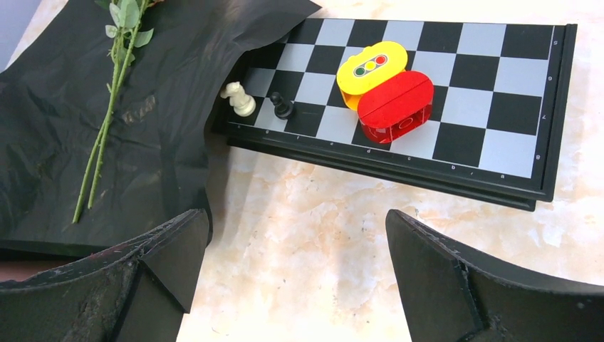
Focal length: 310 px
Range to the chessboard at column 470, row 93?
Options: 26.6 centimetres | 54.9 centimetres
26.6 centimetres

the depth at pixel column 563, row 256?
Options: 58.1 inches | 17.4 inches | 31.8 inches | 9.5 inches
9.5 inches

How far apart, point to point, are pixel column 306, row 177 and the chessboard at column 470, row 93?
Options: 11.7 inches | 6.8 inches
6.8 inches

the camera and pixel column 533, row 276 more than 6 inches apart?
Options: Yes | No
No

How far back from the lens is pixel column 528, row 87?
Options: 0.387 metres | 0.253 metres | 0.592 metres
0.253 metres

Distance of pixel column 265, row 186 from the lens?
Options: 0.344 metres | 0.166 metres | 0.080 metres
0.344 metres

